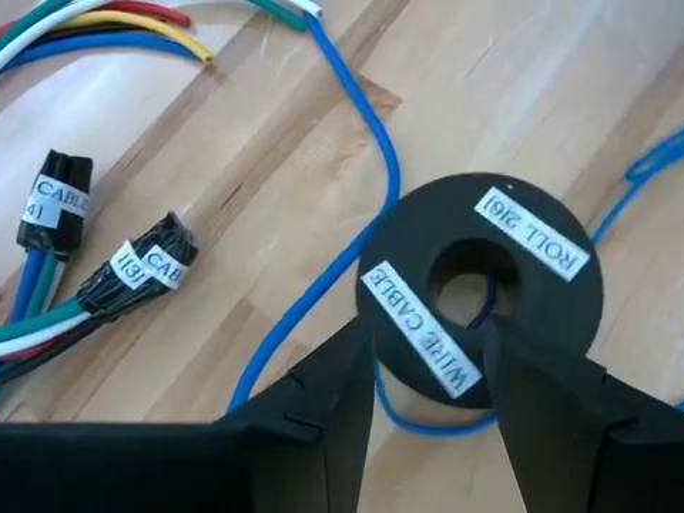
From the camera's viewpoint, the farther of the black spool at (x=479, y=291) and the spot at pixel (x=463, y=228) is the black spool at (x=479, y=291).
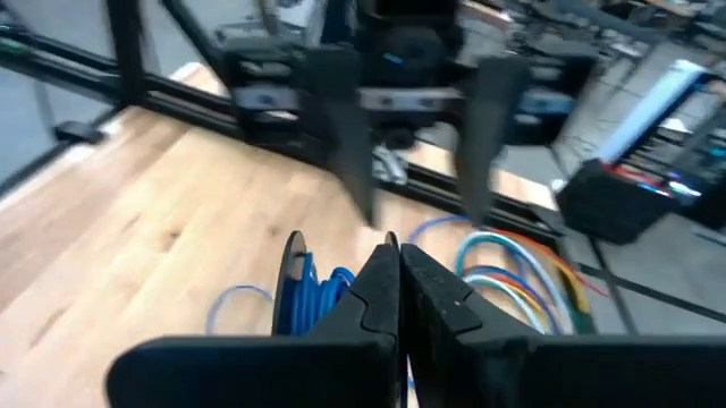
From the camera's viewpoint, the farther of the spot at pixel (x=20, y=136) and the spot at pixel (x=538, y=156) is the spot at pixel (x=538, y=156).
